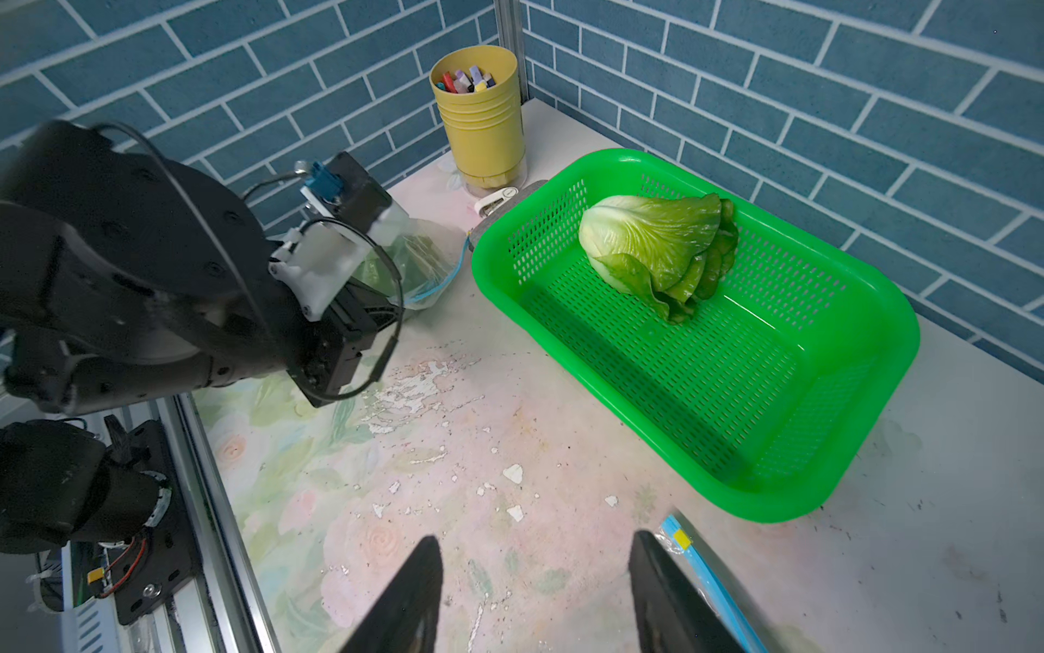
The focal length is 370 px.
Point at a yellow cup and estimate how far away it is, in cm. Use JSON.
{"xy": [480, 116], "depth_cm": 47.3}
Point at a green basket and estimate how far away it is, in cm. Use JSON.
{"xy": [756, 390], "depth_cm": 39.5}
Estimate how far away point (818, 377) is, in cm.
38.6
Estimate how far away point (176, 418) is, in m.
0.443
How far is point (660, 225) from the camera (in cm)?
38.7
